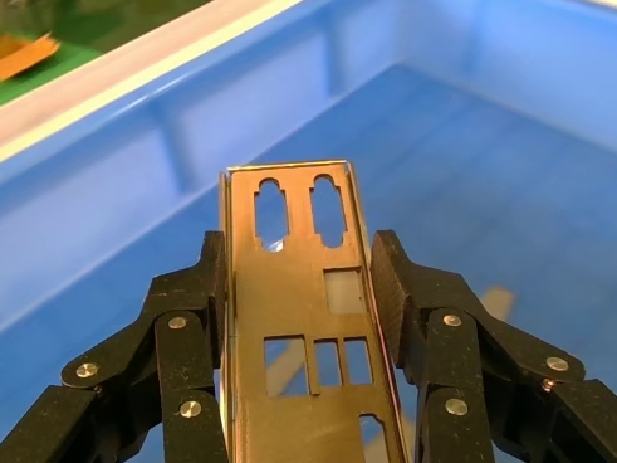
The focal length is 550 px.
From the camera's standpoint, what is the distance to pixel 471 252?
0.281 meters

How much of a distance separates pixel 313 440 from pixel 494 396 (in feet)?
0.140

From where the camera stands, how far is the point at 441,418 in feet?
0.306

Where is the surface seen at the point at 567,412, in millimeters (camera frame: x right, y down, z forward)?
(45, 31, 98)

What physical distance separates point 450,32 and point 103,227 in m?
0.247

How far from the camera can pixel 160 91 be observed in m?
0.262

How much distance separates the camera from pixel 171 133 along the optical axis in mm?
278

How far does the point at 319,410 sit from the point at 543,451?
50 mm

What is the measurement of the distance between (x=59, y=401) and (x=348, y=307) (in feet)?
0.271

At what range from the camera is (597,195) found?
0.302 m

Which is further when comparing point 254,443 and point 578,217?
point 578,217

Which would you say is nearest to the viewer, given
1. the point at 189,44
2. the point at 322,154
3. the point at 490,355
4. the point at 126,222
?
the point at 490,355

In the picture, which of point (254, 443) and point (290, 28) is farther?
point (290, 28)

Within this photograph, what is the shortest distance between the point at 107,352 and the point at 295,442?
0.051m

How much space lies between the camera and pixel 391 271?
0.143 m

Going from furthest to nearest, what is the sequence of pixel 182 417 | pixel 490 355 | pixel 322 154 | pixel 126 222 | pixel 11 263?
pixel 322 154, pixel 126 222, pixel 11 263, pixel 490 355, pixel 182 417

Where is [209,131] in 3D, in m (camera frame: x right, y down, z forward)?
(-0.055, -0.055, 0.298)

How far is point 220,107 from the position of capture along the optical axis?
296 mm

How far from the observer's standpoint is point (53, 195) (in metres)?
0.242

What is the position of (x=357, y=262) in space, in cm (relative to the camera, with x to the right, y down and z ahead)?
(1.4, 0.9, 16.1)

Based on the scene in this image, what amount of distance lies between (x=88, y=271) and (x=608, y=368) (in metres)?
0.244

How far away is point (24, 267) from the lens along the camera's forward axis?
0.811 ft
